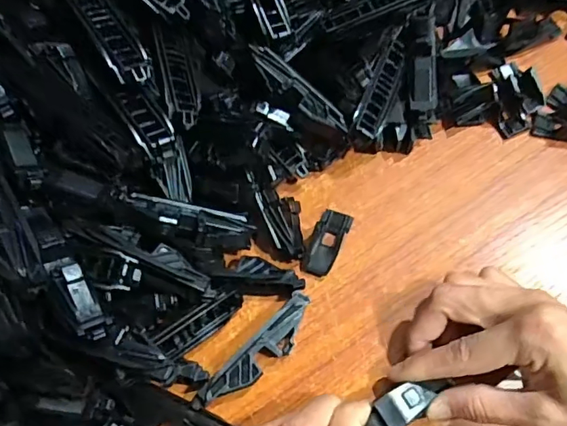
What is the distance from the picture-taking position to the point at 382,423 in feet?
0.806

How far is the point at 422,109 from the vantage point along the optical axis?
31.3cm

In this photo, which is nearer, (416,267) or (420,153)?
(416,267)

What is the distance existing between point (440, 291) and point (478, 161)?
11.2 cm

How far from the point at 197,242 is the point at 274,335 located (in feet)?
0.212

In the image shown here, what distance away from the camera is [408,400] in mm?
248

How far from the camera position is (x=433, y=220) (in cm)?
30.8

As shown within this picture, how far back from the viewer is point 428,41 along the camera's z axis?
0.325 m

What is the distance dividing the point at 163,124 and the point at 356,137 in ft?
0.361

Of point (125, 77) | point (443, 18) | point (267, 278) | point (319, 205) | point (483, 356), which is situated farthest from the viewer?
point (443, 18)

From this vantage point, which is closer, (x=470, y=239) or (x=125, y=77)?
(x=125, y=77)

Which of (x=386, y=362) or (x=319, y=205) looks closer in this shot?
(x=386, y=362)

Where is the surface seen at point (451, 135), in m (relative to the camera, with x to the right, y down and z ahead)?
(0.110, -0.051, 0.334)

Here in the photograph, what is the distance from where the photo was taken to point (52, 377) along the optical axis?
9.55 inches

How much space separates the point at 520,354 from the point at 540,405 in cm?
2.5

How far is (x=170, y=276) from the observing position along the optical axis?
0.271m

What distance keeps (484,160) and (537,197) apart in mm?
40

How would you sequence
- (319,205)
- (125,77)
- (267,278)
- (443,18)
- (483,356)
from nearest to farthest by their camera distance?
1. (483,356)
2. (125,77)
3. (267,278)
4. (319,205)
5. (443,18)

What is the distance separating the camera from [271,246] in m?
0.303

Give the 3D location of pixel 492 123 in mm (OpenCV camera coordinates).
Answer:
(137, -59, 332)

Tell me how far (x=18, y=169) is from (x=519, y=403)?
260 millimetres

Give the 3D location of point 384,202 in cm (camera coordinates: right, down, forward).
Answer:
(6.3, -0.6, 31.8)

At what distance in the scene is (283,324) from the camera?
0.907 ft
